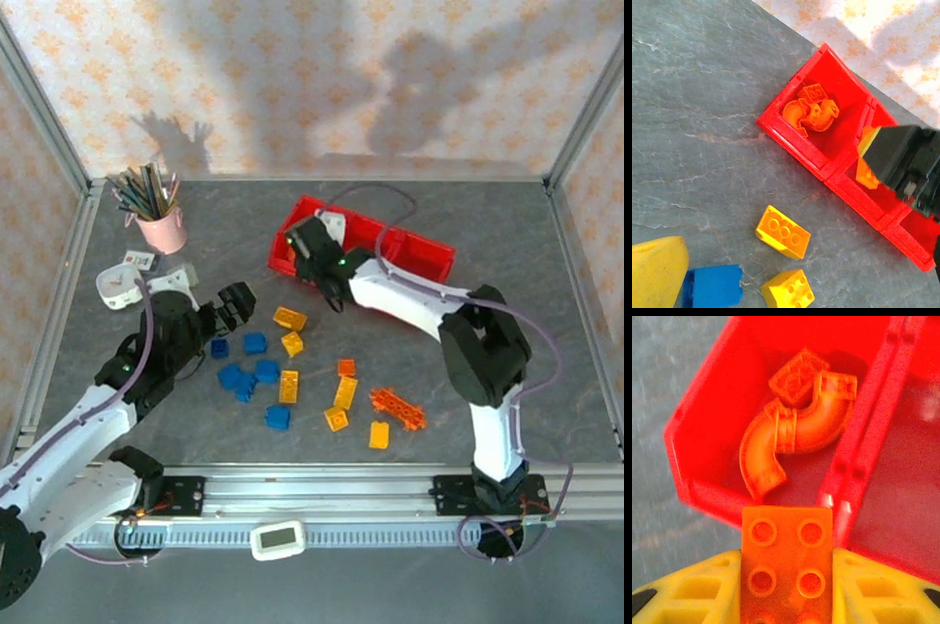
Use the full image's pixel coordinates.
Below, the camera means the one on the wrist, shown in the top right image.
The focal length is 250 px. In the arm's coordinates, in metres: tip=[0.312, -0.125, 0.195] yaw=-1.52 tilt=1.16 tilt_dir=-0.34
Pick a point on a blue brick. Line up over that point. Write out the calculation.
Blue brick: pixel (713, 285)
Where the gripper would land: (670, 282)
Offset right in the picture ≈ 0.025 m
Offset up in the picture ≈ -0.003 m
Picture right, in the arm's axes = (cos(yaw), sin(yaw)) = (cos(-1.52), sin(-1.52)) = (0.051, -0.999)
Picture up, in the arm's axes = (-sin(yaw), cos(yaw)) = (0.999, 0.051)
Move = offset right * picture right + offset up * picture up = 0.025 * (0.051, -0.999) + (-0.003) * (0.999, 0.051) = (-0.002, -0.025) m
Goal = tip + move = (0.312, -0.125) + (-0.002, -0.025) = (0.310, -0.150) m
Length of the move = sqrt((-0.002)^2 + (-0.025)^2) = 0.025 m
Lined up already (within 0.02 m)? 0.025 >= 0.02, so no
